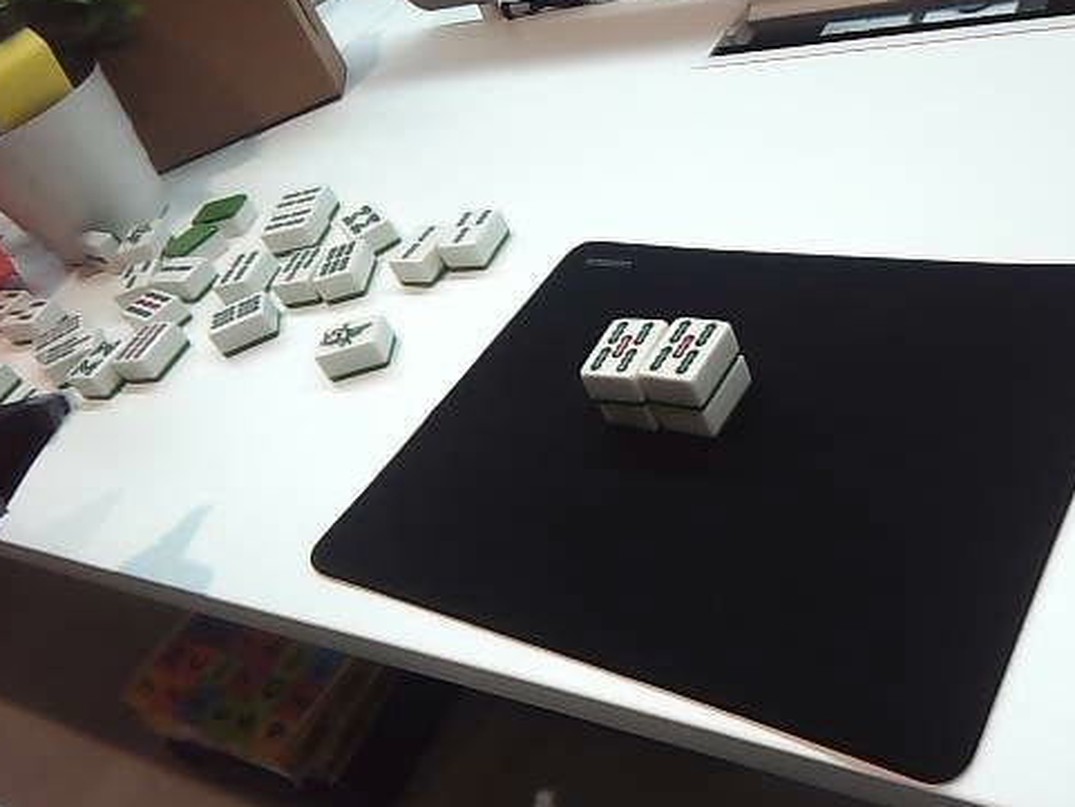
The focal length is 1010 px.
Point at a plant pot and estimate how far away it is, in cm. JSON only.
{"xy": [70, 173], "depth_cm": 91.0}
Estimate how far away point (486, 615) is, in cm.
48.2
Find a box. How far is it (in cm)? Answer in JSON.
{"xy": [231, 54], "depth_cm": 101.1}
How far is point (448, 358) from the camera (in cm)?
65.0
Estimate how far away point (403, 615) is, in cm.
50.4
